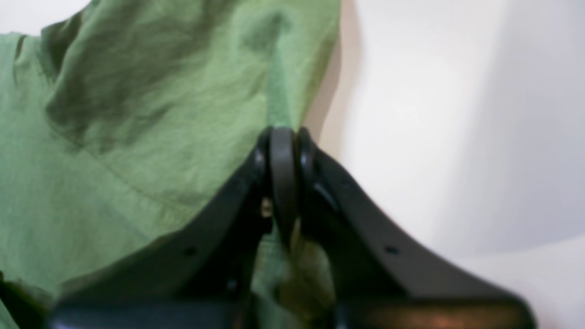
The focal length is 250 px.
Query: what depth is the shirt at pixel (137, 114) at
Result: About 12.1 cm
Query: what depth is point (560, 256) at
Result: About 10.6 cm
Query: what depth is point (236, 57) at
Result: About 11.9 cm
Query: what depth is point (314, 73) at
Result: About 10.9 cm
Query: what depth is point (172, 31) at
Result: About 11.8 cm
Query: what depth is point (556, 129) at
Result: About 11.0 cm
